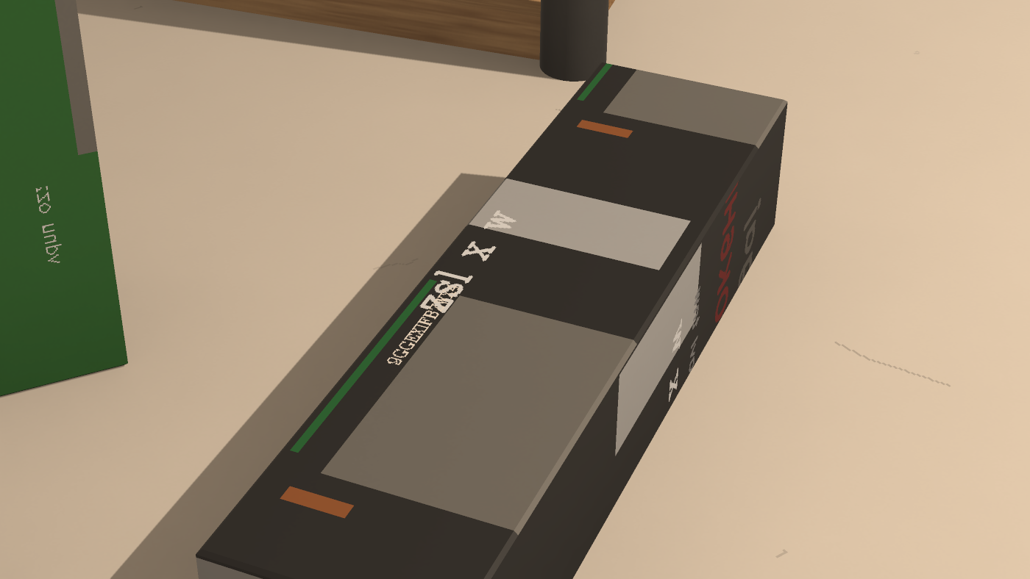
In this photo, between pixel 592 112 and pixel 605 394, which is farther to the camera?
pixel 592 112

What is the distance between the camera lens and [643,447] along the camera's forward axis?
0.382 meters

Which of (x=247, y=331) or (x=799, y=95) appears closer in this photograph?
(x=247, y=331)

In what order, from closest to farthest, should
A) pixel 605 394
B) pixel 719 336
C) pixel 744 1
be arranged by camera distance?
1. pixel 605 394
2. pixel 719 336
3. pixel 744 1

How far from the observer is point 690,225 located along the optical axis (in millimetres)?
390

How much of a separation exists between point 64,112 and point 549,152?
109 mm

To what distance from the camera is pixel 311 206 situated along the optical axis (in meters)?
0.463

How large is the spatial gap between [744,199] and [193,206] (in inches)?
5.58

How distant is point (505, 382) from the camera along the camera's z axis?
34.5 centimetres

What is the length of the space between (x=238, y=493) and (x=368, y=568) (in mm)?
77

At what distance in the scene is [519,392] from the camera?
34.3 centimetres

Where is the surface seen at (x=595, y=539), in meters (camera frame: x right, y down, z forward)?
(0.016, 0.050, 0.364)

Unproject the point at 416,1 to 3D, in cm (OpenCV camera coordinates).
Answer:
(-2.9, -8.4, 53.1)

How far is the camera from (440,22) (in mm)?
533

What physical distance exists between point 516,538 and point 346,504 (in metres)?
0.031

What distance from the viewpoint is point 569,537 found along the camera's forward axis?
344 mm

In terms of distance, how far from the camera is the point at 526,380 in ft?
1.134

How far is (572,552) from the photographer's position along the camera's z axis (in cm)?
34.8

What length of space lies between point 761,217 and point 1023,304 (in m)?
0.065

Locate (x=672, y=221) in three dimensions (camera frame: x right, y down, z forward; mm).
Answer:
(34, -15, 392)

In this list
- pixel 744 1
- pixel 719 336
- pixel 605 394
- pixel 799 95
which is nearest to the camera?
pixel 605 394
